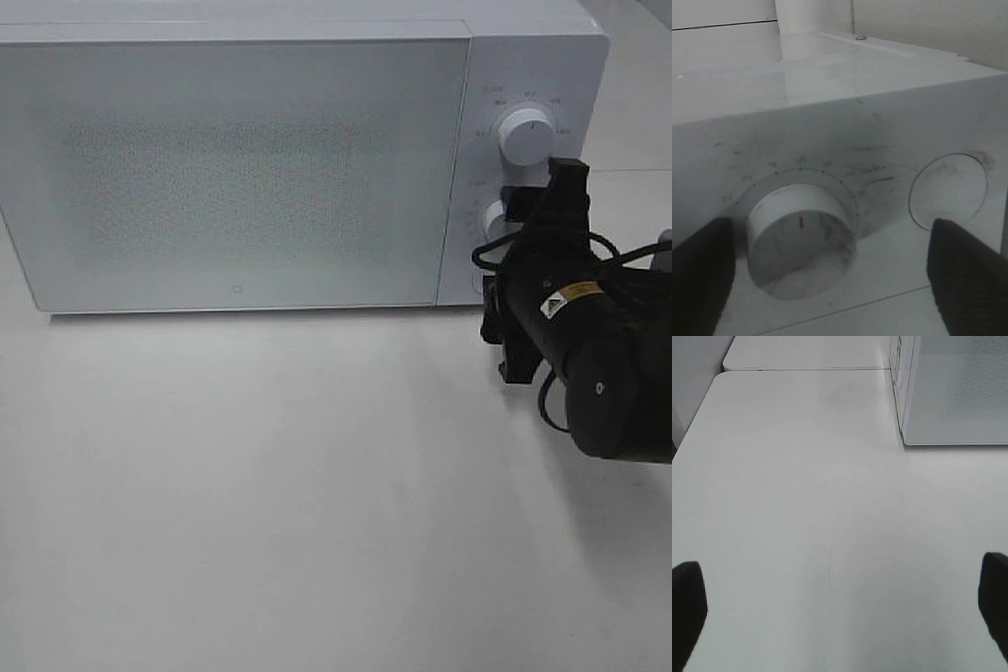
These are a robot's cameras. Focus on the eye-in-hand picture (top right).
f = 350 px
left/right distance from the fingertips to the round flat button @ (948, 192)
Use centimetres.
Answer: 4.8 centimetres to the right.
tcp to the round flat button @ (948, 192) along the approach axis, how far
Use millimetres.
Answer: Approximately 25 millimetres.
